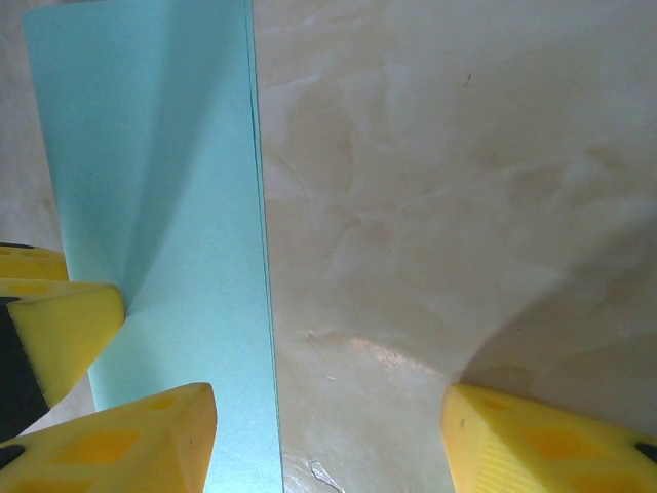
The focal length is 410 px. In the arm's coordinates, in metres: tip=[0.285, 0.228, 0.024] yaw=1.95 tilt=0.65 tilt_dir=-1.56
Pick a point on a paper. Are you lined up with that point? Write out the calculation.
Paper: at (154, 176)
Spot straight below the gripper: (364, 375)
Gap right in the picture ≈ -0.080 m
Gap up in the picture ≈ 0.049 m
Picture right, in the arm's axes = (cos(yaw), sin(yaw)) = (cos(1.95), sin(1.95)) = (-0.370, 0.929)
Picture up, in the arm's axes = (-sin(yaw), cos(yaw)) = (-0.929, -0.370)
Move = gap right × picture right + gap up × picture up = -0.080 × (-0.370, 0.929) + 0.049 × (-0.929, -0.370) = (-0.016, -0.092) m
New position = tip + move = (0.285, 0.228) + (-0.016, -0.092) = (0.269, 0.136) m
Length of the move = √((-0.016)² + (-0.092)²) = 0.093 m
Lined up (within 0.02 m)? 0.093 ≥ 0.02, so no
